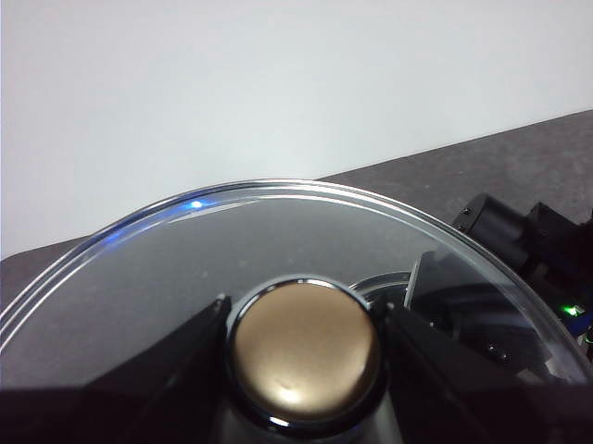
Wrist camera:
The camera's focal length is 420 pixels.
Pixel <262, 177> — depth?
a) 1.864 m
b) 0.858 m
b
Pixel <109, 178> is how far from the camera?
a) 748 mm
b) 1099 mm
a
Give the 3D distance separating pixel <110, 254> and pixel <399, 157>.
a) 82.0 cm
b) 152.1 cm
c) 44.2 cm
a
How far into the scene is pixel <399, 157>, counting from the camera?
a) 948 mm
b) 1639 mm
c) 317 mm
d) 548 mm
a
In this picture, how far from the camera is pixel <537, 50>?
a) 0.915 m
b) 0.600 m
a
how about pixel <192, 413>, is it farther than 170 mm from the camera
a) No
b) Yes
a
